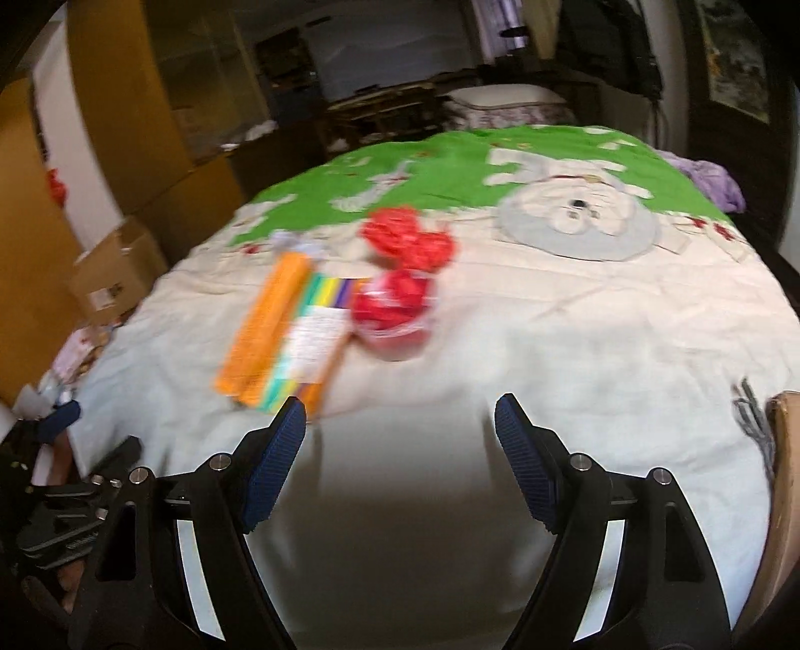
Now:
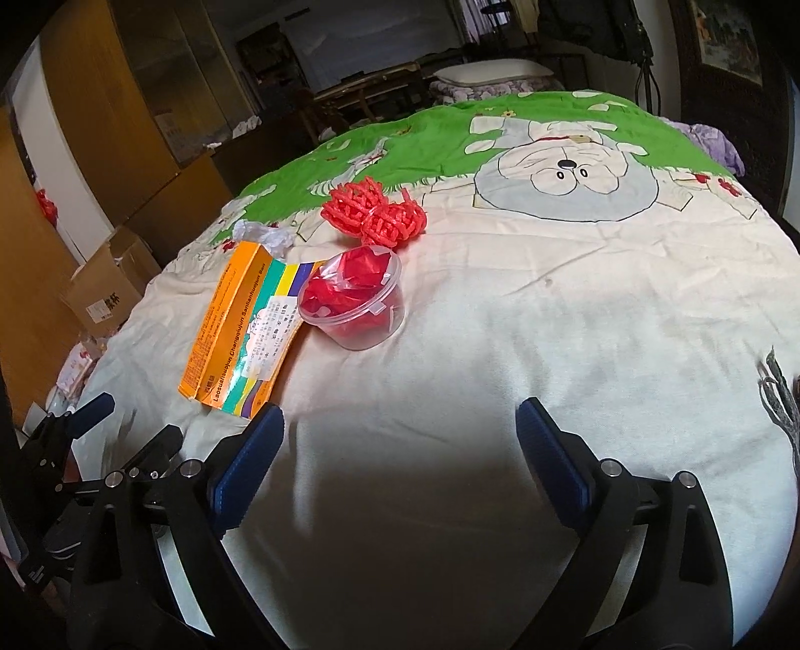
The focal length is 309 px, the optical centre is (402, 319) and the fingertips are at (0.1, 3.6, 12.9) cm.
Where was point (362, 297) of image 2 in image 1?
[406, 315]
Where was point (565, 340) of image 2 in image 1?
[574, 361]
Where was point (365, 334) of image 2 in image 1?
[405, 347]
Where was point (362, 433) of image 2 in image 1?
[403, 432]
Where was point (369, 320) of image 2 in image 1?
[413, 335]
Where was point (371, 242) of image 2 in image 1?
[409, 265]
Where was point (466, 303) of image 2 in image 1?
[492, 326]
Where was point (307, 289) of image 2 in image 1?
[356, 304]
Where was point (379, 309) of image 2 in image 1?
[421, 327]
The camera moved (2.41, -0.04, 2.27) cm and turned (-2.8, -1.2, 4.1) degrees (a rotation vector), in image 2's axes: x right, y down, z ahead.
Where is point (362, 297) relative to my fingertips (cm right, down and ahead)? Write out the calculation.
Match in image 1: (406, 315)
Lens distortion: small
With the camera's turn undone = (406, 315) rotated by (2.8, 1.2, -4.1) degrees = (412, 299)
Disparity in x = 412 - 362 = 50 px
Pixels from centre = 412 - 402 = 10 px
Depth = (focal length * move right - pixels from centre * move ahead) / disparity = (309 * 2.41 - 10 * 2.27) / 50 = (744.69 - 22.7) / 50 = 721.99 / 50 = 14.4 cm
Right of the camera = (x - centre x) * depth / focal length = (362 - 402) * 14.4 / 309 = -1.9 cm
Down from the camera = (y - centre y) * depth / focal length = (297 - 319) * 14.4 / 309 = -1.0 cm
From the fingertips = (right, down, depth) - fingertips = (-1.9, -1.0, 14.4) - (0.1, 3.6, 12.9) = (-2.0, -4.6, 1.5) cm
Is that point where the fingertips would close? no
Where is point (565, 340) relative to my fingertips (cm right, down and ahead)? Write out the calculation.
Match in image 1: (574, 361)
Lens distortion: too large to triangulate
Estimated depth ~ 11.8 cm
Right of the camera ~ 6.9 cm
Down from the camera ~ 0.9 cm
From the fingertips = (right, down, depth) - fingertips = (6.9, 0.9, 11.8) - (0.1, 3.6, 12.9) = (6.8, -2.7, -1.1) cm
Is that point where the fingertips would close? no
